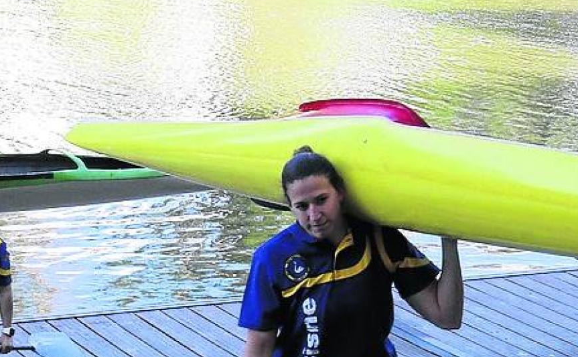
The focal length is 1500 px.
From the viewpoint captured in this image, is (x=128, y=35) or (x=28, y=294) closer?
(x=28, y=294)

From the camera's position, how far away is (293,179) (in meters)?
3.92

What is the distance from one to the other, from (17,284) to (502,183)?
863 centimetres

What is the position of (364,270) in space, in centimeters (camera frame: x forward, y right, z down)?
(397, 20, 24)

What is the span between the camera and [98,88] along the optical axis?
20648mm

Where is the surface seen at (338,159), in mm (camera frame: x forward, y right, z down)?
(4167, 138, -54)

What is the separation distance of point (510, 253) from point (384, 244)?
31.6ft

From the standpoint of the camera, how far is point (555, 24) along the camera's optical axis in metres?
27.4

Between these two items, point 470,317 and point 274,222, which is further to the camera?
point 274,222

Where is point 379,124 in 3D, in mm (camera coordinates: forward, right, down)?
(4272, 258, -154)

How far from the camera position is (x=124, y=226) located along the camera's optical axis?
14.0 m

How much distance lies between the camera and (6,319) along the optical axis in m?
6.94

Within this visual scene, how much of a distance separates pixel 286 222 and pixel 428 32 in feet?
37.0

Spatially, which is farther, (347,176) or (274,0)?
(274,0)

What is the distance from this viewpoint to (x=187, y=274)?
1267cm

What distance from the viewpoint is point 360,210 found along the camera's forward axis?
4.04m

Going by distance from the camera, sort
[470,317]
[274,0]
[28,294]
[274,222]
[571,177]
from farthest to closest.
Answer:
[274,0] → [274,222] → [28,294] → [470,317] → [571,177]

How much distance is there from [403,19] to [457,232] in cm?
2319

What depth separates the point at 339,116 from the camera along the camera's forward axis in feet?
14.7

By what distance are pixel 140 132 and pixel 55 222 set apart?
9.01m

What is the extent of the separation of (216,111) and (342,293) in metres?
15.4

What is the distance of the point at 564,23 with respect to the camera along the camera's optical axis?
27618 millimetres

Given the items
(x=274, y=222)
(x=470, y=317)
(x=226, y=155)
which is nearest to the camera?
(x=226, y=155)
